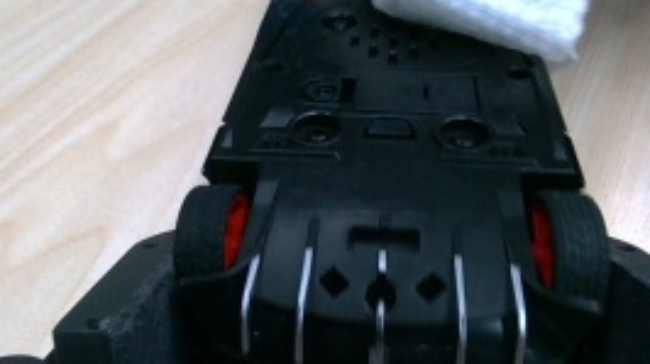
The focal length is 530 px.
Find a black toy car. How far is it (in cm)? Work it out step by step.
Location: (392, 243)
Opposite edges: (206, 171), (587, 336)
Span in pixels = sqrt((587 - 206)^2 + (336 - 171)^2) = 415 px
Actual span ≈ 6.2 cm
Depth = focal length * actual span / span in pixels = 530 * 6.2 / 415 = 7.9 cm
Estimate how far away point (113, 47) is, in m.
0.168
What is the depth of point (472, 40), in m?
0.106
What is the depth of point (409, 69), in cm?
9.9
